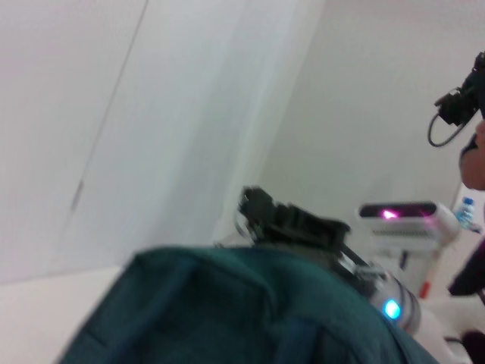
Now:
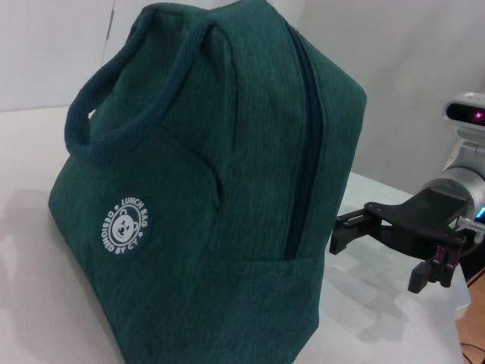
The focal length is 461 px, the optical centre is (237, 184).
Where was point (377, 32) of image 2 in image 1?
[330, 200]
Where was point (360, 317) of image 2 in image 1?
out of view
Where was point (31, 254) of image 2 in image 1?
out of view
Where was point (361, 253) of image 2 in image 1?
out of view
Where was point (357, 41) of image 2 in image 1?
[312, 206]
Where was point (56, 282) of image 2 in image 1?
out of view
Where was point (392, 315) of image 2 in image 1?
out of view
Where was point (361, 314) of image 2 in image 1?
out of view
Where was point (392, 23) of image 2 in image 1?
[344, 192]
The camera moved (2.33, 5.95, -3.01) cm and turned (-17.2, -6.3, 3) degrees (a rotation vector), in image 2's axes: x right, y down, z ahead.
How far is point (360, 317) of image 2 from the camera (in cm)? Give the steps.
Match in image 1: out of view, so can't triangulate
Depth by eye: about 40.3 cm
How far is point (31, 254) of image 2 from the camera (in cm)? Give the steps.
Match in image 1: out of view, so can't triangulate
Depth by eye: about 33.1 cm
